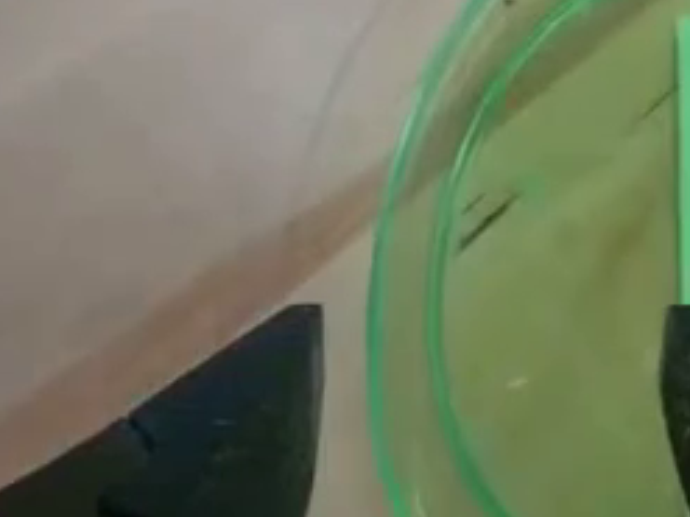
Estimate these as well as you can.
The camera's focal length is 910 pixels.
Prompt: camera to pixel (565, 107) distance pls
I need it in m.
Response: The depth is 0.150m.

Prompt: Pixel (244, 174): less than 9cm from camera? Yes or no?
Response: no

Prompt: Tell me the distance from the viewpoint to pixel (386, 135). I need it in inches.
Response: Maybe 5.4in.

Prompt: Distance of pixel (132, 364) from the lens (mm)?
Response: The depth is 127mm.

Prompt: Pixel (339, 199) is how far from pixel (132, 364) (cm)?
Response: Around 3.7cm, point to point.

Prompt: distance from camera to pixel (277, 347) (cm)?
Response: Around 9.1cm.

